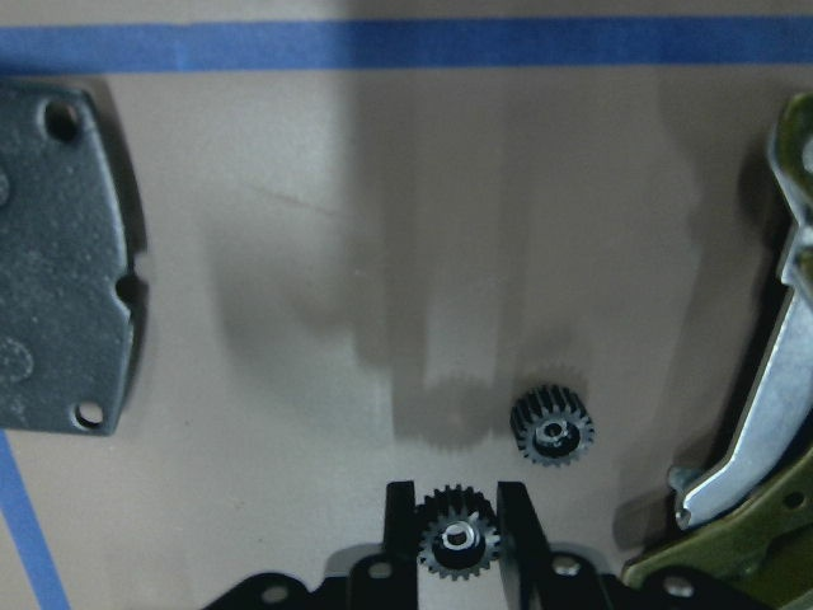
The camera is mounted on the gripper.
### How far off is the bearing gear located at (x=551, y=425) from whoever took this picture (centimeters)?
In camera coordinates, the bearing gear located at (x=551, y=425) has a depth of 17.4 cm.

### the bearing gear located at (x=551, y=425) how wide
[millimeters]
Measured across, the bearing gear located at (x=551, y=425) comes to 22 mm.

